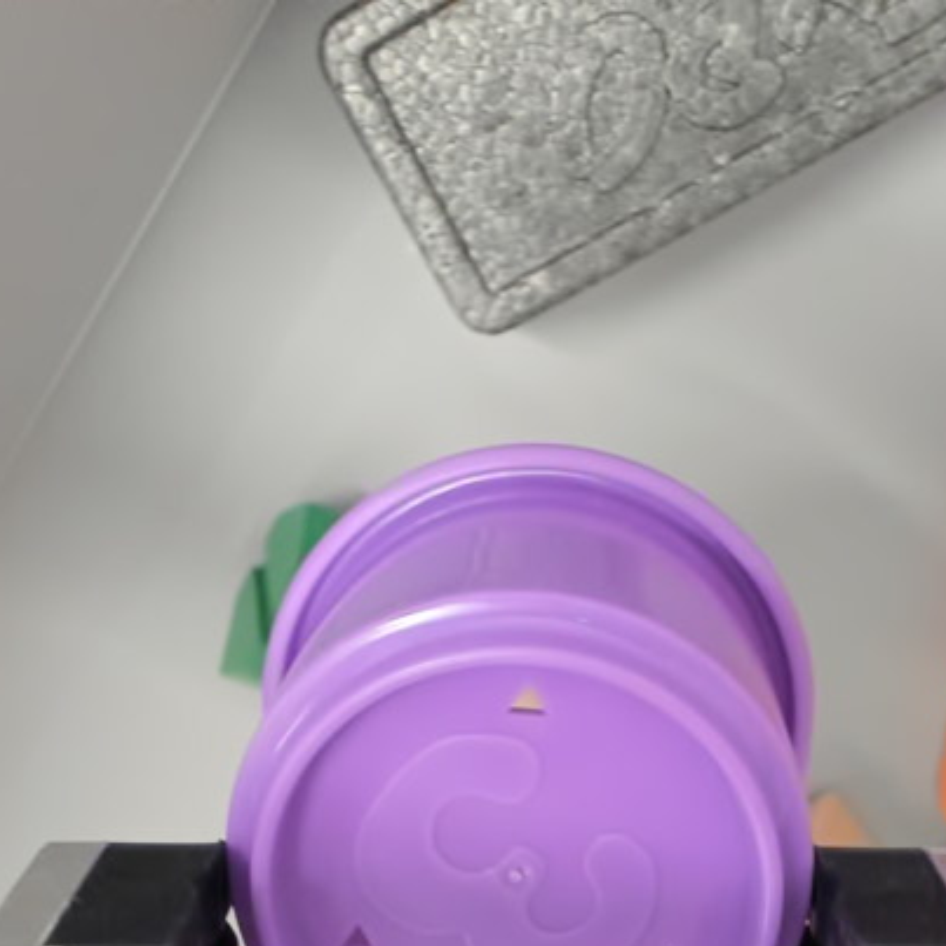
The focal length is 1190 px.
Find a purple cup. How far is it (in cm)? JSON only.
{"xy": [519, 832], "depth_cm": 10.5}
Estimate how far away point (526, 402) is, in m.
0.22
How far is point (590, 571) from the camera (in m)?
0.11
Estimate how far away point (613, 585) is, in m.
0.10
